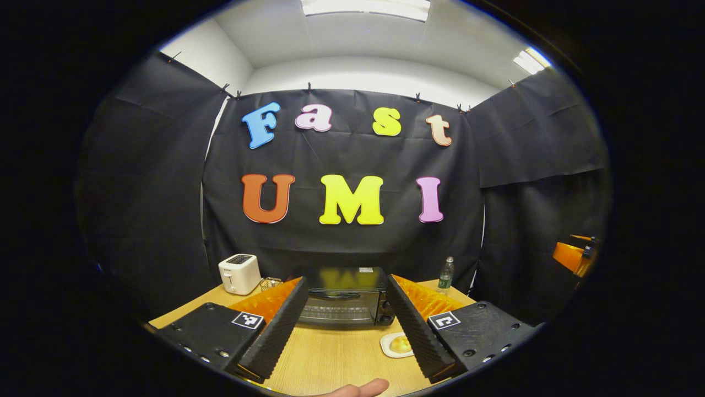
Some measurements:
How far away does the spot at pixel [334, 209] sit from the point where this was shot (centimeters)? Somewhere near 83.3 centimeters.
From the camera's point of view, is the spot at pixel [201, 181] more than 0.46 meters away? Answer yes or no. yes
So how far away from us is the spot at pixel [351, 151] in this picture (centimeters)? It's about 88.5 centimeters away.
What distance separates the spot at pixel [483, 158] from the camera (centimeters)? Depth: 83.7 centimeters.
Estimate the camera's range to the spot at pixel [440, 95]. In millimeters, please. Roughly 973 millimeters from the viewpoint.
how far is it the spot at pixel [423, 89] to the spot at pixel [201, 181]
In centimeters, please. 165.7 centimeters
